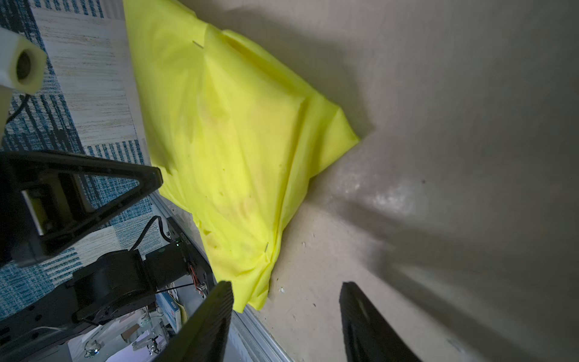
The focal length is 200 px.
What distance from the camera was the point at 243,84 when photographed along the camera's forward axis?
9.3 cm

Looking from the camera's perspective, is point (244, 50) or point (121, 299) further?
point (121, 299)

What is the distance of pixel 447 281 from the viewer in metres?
0.080

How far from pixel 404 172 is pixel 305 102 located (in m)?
0.047

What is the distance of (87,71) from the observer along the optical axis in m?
0.457

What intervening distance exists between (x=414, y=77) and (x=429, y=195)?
4.0 cm

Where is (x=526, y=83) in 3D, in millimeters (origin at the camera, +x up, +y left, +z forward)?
(24, -63, 53)

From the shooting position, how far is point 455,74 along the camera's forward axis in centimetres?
6.3

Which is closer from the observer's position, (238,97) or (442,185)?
(442,185)

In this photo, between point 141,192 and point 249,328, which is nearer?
point 141,192

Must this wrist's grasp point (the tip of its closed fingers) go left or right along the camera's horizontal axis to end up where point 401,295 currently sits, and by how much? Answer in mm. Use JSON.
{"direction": "right", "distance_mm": 54}

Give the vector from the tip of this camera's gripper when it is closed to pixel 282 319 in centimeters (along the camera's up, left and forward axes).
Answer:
(-7.4, 0.5, 9.9)

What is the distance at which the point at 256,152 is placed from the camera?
0.338 ft

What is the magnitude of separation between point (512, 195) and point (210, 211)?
0.584ft

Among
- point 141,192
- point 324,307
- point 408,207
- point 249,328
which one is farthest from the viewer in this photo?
point 249,328

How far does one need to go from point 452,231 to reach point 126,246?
0.784 m

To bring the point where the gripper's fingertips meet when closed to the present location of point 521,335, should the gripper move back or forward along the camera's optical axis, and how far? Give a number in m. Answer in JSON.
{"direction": "back", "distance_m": 0.027}

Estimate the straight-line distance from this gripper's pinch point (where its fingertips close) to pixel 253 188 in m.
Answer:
0.054

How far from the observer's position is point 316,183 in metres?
0.116

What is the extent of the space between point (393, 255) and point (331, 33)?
0.095m

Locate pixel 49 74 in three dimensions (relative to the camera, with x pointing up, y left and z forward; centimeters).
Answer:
(20.5, 49.5, 42.2)

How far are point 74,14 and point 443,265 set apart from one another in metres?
0.703

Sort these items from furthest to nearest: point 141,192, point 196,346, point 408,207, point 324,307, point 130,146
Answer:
point 130,146, point 141,192, point 324,307, point 408,207, point 196,346

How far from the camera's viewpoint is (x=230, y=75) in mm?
97

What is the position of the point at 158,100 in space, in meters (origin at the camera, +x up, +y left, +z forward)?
(0.064, 0.110, 0.174)

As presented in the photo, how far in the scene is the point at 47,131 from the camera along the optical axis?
0.443 m

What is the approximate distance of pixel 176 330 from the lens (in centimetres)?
69.2
